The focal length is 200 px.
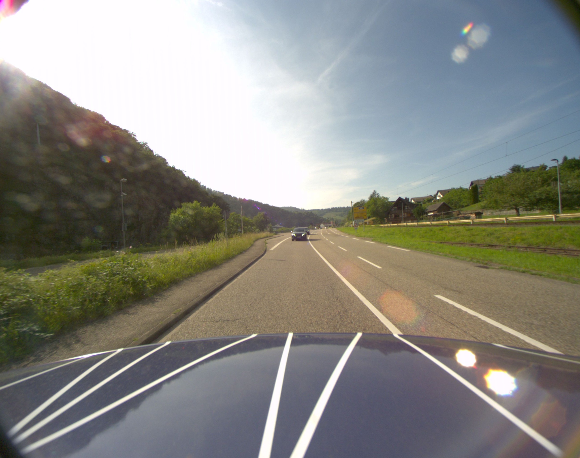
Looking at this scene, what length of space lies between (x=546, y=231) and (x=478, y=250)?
15.8 feet

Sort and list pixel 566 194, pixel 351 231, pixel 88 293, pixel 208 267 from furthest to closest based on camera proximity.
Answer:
pixel 351 231 → pixel 566 194 → pixel 208 267 → pixel 88 293

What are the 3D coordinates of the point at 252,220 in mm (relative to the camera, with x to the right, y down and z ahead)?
(-9889, -2753, 51822)

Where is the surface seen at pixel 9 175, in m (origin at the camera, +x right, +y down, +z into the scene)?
(-76.07, -14.92, 54.98)

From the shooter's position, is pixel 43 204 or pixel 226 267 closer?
pixel 226 267

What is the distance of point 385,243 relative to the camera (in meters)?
17.5

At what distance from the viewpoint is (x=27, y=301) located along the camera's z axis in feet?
10.6

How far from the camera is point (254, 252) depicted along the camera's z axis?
566 inches

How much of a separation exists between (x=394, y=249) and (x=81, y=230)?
3493 inches

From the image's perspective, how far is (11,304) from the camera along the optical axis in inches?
124

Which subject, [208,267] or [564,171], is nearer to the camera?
[208,267]

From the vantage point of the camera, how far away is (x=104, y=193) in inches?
2859

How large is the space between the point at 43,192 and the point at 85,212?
10363mm

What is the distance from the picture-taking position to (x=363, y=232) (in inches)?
1371

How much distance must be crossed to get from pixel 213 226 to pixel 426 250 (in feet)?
100

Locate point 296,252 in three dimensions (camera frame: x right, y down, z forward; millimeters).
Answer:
(390, 1459, 14257)

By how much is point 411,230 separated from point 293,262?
740 inches

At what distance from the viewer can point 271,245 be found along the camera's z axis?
20690mm

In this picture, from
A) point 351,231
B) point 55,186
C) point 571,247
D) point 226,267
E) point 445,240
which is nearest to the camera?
point 226,267

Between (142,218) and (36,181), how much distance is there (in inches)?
1048

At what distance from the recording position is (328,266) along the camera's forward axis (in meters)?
8.87

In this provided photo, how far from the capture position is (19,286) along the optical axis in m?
3.56
